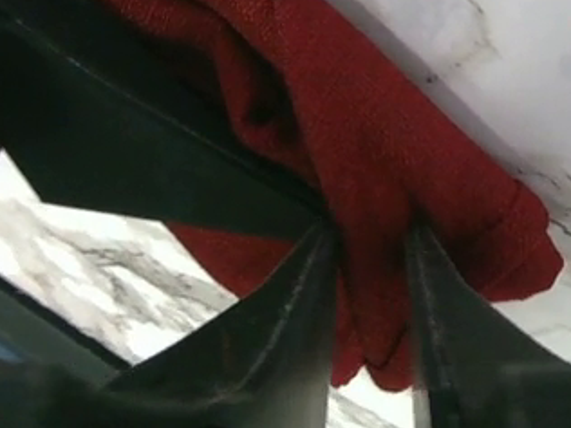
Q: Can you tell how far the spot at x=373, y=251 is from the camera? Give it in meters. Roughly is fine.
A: ~0.15 m.
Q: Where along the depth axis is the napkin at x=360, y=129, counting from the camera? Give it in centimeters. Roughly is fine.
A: ~14 cm.
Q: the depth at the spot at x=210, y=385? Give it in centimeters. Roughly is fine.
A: ~8 cm.
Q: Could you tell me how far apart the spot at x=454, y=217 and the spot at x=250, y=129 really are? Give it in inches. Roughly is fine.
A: ~2 in.
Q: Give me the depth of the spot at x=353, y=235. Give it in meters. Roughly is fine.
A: ~0.15 m.
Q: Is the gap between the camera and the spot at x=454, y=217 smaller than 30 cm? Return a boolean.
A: True
